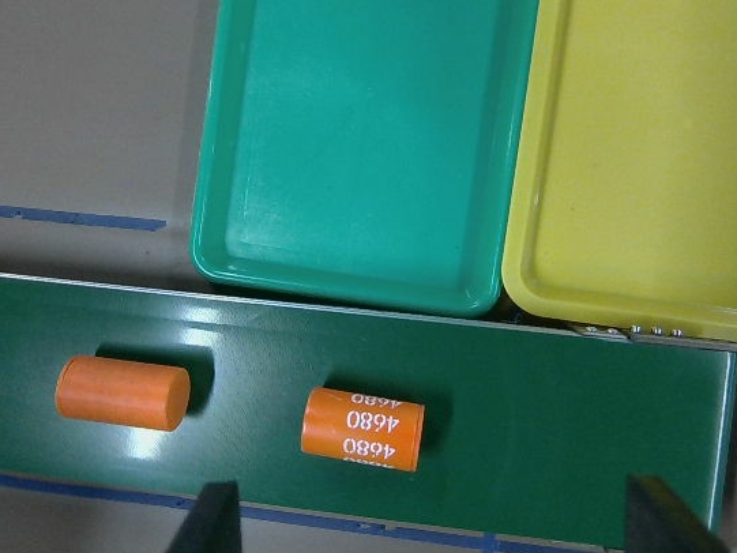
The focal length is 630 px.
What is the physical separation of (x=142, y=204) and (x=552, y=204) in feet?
1.132

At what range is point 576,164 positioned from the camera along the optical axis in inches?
19.97

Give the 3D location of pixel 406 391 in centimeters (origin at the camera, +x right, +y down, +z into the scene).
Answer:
(2.8, 8.3, 46.1)

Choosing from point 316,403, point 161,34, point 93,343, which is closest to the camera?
point 316,403

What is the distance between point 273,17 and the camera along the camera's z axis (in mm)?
521

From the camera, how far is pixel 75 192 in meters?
0.552

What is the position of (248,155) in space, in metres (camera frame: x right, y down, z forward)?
(-0.100, -0.101, 0.530)

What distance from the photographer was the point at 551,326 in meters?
0.509

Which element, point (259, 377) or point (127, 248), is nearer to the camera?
point (259, 377)

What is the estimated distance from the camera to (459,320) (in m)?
0.457

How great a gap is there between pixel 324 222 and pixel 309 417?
6.56 inches

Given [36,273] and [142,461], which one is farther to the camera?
[36,273]

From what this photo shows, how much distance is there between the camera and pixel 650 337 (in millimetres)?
446

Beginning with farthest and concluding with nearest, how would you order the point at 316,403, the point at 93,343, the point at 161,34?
the point at 161,34 → the point at 93,343 → the point at 316,403

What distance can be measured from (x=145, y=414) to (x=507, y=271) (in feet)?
0.938

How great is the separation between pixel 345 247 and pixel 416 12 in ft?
0.654

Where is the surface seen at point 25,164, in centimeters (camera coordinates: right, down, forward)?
(-29.9, -9.8, 55.5)

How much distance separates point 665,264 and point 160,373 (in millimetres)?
399

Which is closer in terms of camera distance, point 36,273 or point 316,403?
point 316,403

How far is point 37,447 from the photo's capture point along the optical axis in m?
0.488

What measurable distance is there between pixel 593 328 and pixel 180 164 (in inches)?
14.21

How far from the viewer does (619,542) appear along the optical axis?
45.2cm

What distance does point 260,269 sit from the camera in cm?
52.7
